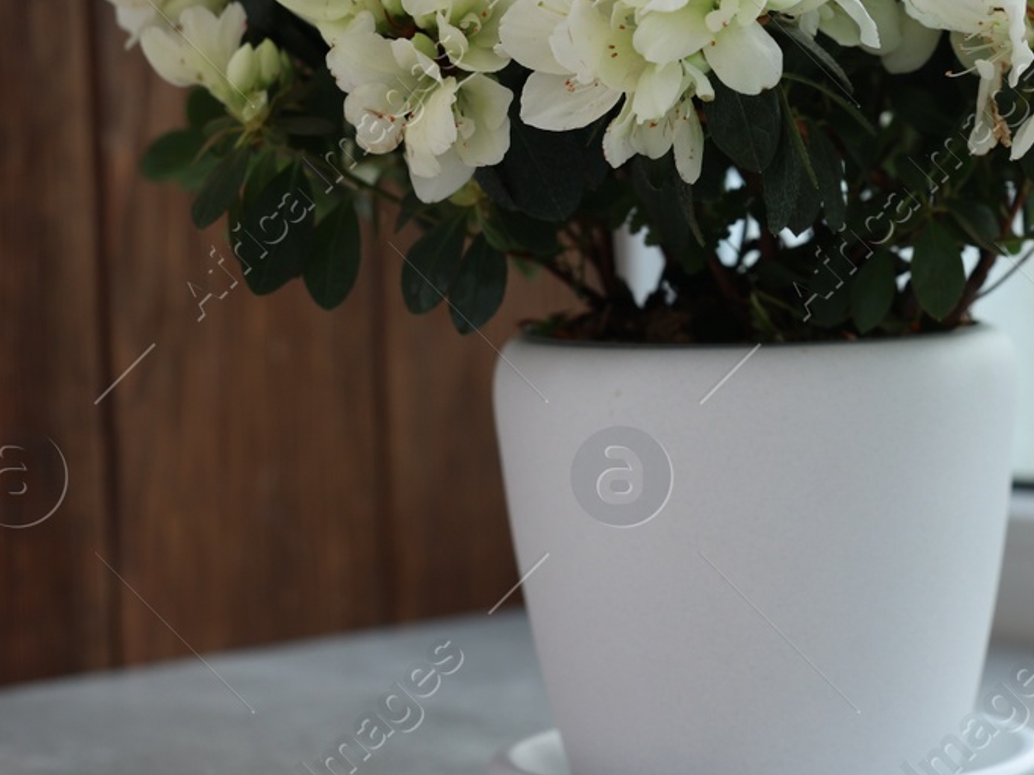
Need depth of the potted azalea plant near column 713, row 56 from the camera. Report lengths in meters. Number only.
0.805

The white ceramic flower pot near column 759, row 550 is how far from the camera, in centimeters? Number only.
86.3

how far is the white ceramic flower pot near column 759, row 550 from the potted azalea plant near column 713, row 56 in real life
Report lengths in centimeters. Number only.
13.5

